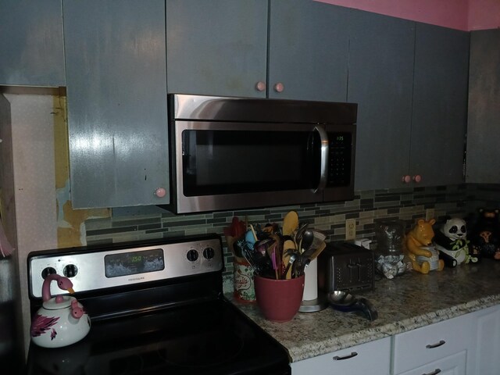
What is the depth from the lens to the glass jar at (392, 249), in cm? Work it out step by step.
Edge pixels: (389, 219), (391, 279)
True span parallel to the image plane ~ 29.6 cm
Apparent span = sqrt((391 - 389)**2 + (279 - 219)**2) = 60 px
Focal length ~ 410 px
Depth = focal length * true span / apparent span = 410 * 29.6 / 60 = 202.3 cm
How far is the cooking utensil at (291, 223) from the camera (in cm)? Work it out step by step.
Edge pixels: (290, 210), (290, 235)
True span parallel to the image plane ~ 9.1 cm
Apparent span = 235 - 210 = 25 px
Depth = focal length * true span / apparent span = 410 * 9.1 / 25 = 149.2 cm
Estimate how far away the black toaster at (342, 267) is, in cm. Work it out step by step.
Edge pixels: (317, 266), (374, 266)
True span parallel to the image plane ~ 23.2 cm
Apparent span = 374 - 317 = 57 px
Depth = focal length * true span / apparent span = 410 * 23.2 / 57 = 166.9 cm
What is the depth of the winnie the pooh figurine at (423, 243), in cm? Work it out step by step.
Edge pixels: (417, 219), (428, 273)
True span parallel to the image plane ~ 26.6 cm
Apparent span = sqrt((428 - 417)**2 + (273 - 219)**2) = 55 px
Depth = focal length * true span / apparent span = 410 * 26.6 / 55 = 198.3 cm
